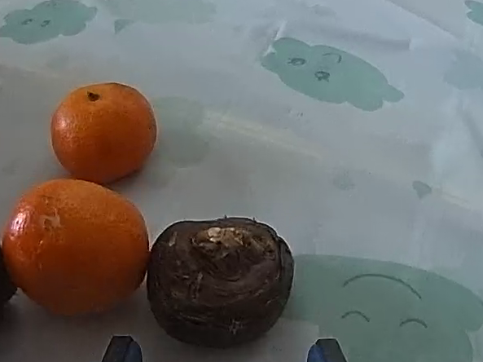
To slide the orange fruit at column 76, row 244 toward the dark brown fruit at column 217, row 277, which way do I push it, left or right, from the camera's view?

right

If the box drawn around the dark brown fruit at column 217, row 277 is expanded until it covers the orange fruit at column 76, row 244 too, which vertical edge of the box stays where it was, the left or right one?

right

